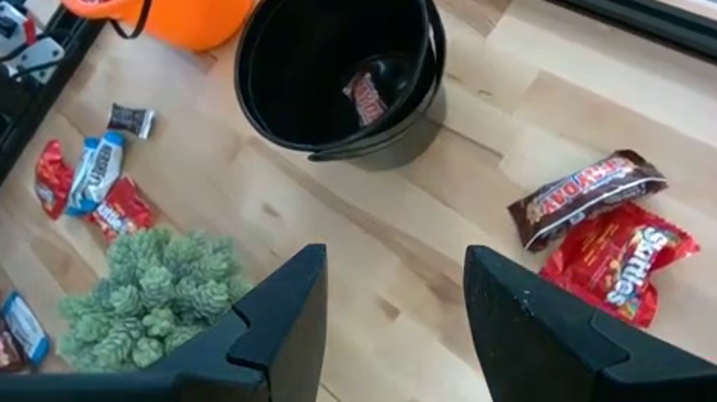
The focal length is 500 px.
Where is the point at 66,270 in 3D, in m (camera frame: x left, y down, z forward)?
(0.323, 0.077, 0.549)

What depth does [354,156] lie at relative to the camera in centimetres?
32.0

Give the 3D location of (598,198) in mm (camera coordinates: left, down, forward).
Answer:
(-158, -2, 324)

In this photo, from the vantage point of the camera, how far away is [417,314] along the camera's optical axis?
38.4cm

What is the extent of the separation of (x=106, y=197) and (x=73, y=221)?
63 millimetres

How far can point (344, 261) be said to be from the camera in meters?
0.418

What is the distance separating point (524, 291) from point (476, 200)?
12.21 inches

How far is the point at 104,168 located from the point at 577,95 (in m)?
0.474

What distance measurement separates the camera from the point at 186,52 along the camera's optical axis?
549mm

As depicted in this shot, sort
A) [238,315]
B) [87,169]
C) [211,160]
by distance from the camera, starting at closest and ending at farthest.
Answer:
1. [238,315]
2. [211,160]
3. [87,169]

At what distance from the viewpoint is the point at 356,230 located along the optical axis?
0.420 metres

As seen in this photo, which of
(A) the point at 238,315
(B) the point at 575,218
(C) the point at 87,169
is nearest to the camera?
(A) the point at 238,315

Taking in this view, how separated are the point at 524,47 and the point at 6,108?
0.594 metres

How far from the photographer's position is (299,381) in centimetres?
7.7

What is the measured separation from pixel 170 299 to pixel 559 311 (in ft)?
1.016

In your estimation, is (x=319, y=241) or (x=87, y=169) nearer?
(x=319, y=241)

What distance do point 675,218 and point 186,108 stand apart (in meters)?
0.458

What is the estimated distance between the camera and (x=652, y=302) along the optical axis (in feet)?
1.026

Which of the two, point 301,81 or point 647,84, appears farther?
point 301,81

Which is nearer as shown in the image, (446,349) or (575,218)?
(575,218)

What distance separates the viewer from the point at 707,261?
0.315 metres

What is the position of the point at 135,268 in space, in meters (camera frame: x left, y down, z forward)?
(0.157, 0.047, 0.349)

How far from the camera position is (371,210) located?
418 millimetres
